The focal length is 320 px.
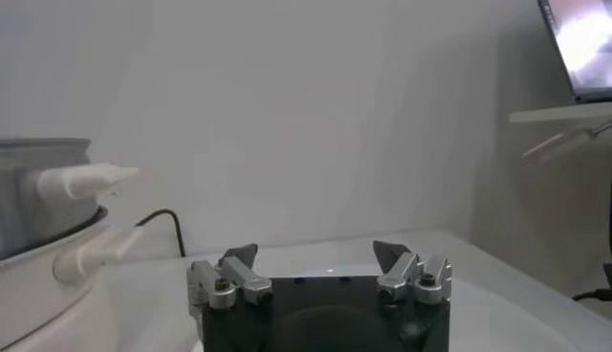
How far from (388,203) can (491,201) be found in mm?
227

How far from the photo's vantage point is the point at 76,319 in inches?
9.97

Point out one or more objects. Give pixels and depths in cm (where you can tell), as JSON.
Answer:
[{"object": "black power cord", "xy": [176, 221]}, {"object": "steamer", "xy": [38, 195], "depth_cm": 22.3}]

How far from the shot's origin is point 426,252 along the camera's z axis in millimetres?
541

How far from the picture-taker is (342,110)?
0.603 metres

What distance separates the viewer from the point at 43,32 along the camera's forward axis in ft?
1.686

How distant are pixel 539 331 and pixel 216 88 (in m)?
0.558

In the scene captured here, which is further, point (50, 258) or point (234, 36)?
point (234, 36)

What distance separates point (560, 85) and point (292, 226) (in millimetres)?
630

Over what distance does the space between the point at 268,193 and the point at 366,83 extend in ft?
0.921

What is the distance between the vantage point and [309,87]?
588 millimetres

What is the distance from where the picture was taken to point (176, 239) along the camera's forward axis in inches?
22.99

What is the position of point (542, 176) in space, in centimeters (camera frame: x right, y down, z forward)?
(50.2, -0.7, 67.7)

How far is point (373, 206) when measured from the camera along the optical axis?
636 mm

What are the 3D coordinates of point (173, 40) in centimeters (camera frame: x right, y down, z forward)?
(-23.4, -23.9, 54.2)

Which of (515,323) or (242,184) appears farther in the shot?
(242,184)

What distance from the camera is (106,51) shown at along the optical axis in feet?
1.740

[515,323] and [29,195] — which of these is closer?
[29,195]
